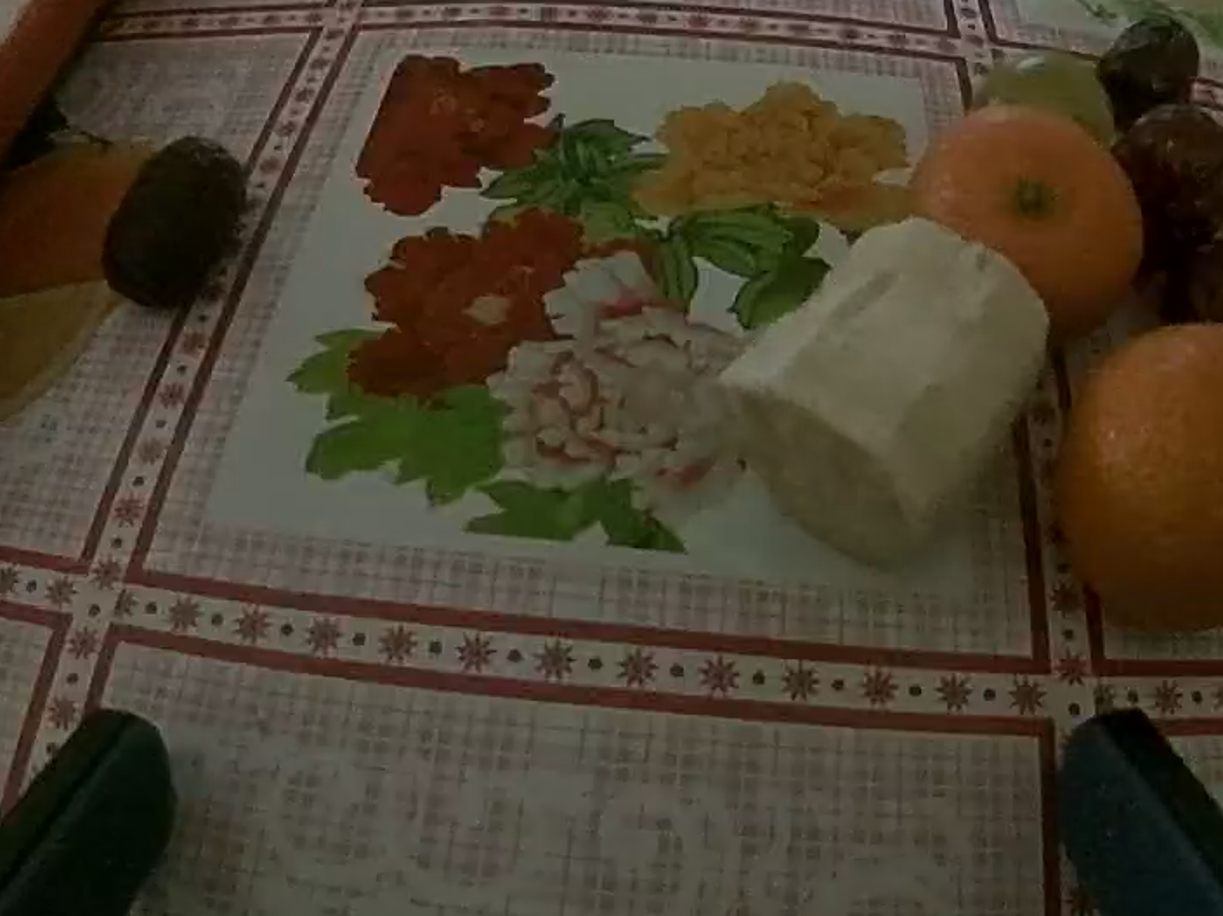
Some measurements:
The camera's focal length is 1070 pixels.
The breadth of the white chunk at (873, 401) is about 0.027 metres.
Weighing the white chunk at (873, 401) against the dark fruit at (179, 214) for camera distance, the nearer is the white chunk.
